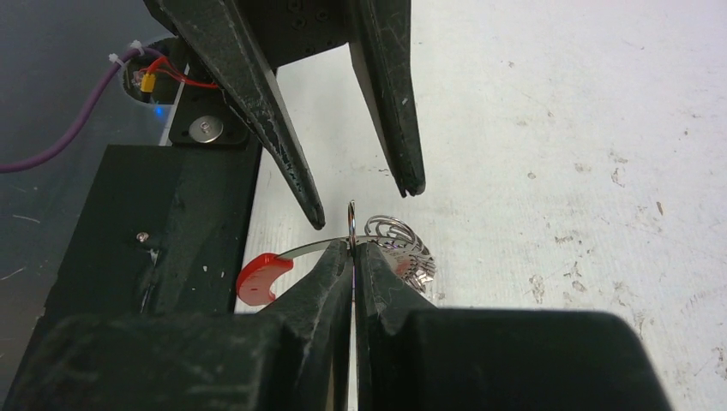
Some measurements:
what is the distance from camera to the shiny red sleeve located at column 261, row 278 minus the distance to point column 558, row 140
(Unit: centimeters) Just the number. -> -16.3
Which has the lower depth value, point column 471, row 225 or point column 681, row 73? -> point column 471, row 225
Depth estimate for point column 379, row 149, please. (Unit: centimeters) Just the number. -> 33.6
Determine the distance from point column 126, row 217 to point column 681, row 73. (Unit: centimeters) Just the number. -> 55.4
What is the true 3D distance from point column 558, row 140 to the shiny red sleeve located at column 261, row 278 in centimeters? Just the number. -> 29.9
